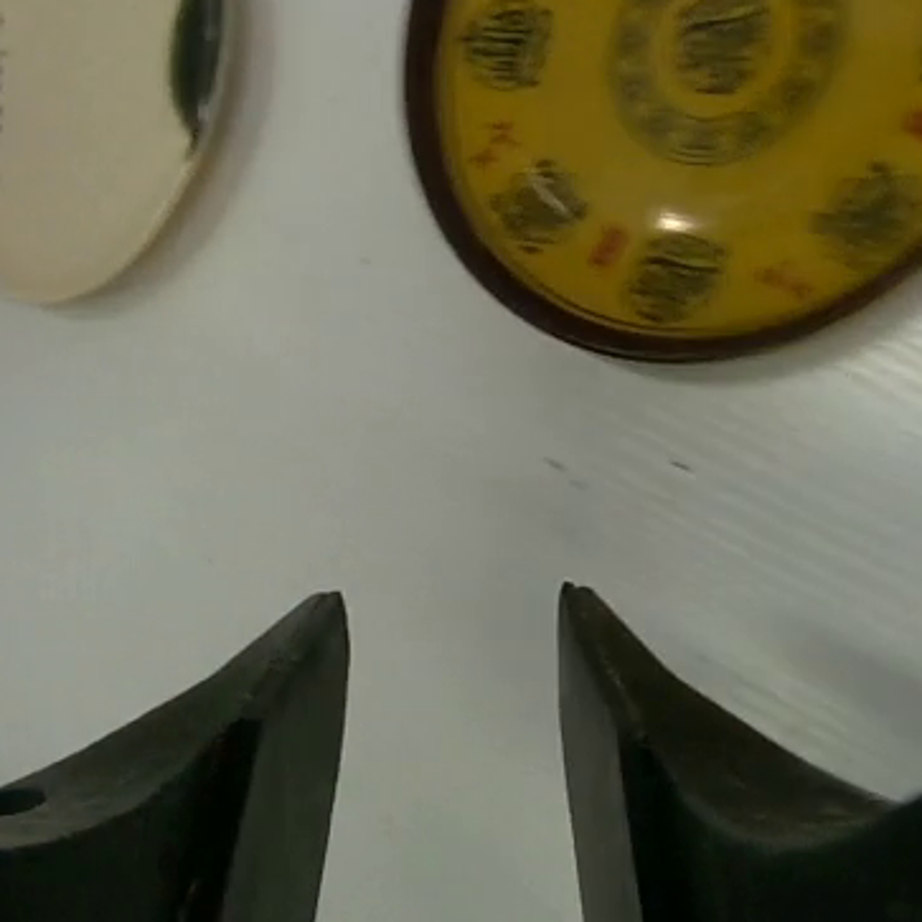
Query: Along the direction of approach, how far does the small beige plate @ <72, 59> lie ahead of the tips? Give it in centimeters. No need to be exact.
Result: 24
Query: In the left-right direction, how far is the small beige plate @ <72, 59> from the fingers? Give it in centimeters. No need to be exact. Positive means right.
Result: -13
